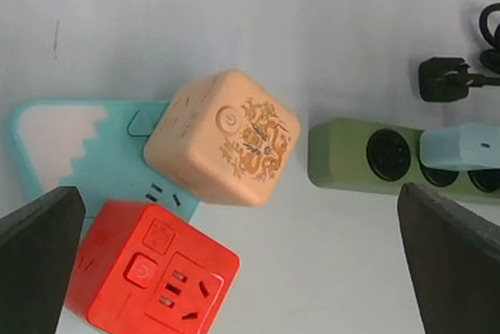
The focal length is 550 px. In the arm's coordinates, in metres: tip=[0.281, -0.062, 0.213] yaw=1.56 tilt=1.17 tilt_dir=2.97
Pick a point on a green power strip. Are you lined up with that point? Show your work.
Green power strip: pixel (362, 157)
Where the gripper would land if lowered vertically: (152, 230)
Error right in the picture ≈ 0.159 m
Error up in the picture ≈ 0.060 m
Picture right, in the arm's axes = (cos(yaw), sin(yaw)) = (cos(1.56), sin(1.56)) = (0.011, 1.000)
Picture up, in the arm's axes = (-sin(yaw), cos(yaw)) = (-1.000, 0.011)
Move = error right * picture right + error up * picture up = 0.159 * (0.011, 1.000) + 0.060 * (-1.000, 0.011) = (-0.058, 0.160) m
Target = tip + move = (0.281, -0.062) + (-0.058, 0.160) = (0.223, 0.098) m
Distance to move = sqrt((-0.058)^2 + 0.160^2) = 0.170 m
Lined up (within 0.02 m)? 0.170 >= 0.02, so no
